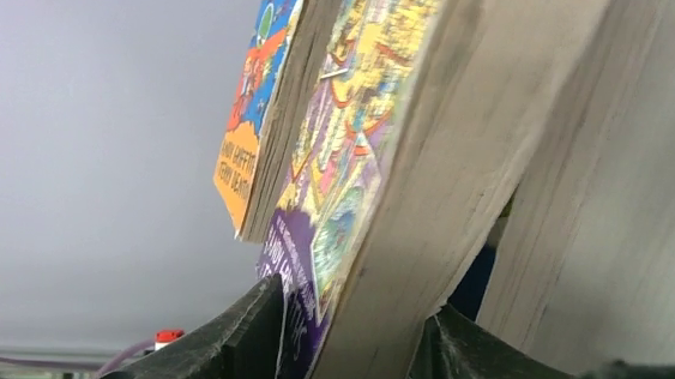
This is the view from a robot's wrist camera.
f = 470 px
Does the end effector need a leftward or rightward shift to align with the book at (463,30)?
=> Right.
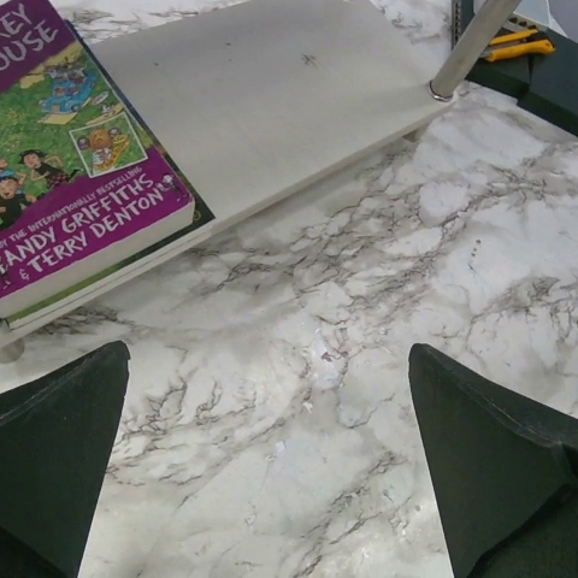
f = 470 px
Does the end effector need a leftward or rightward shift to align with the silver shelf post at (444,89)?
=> Right.
